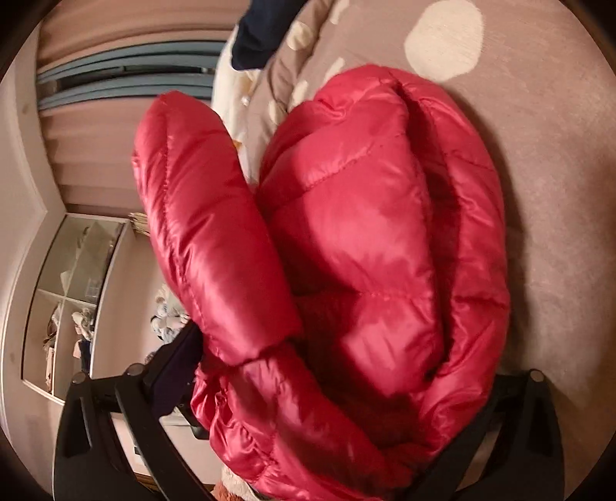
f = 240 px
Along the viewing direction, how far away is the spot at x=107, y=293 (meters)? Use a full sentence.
The estimated depth of the spot at x=107, y=293 from the camera is 1.26 m.
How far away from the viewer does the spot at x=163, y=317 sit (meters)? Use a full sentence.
The z-distance from the camera to the spot at x=163, y=317 is 1.47 m.
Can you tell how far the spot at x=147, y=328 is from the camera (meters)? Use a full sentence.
The distance between the lens and the spot at x=147, y=328 is 1.45 m.
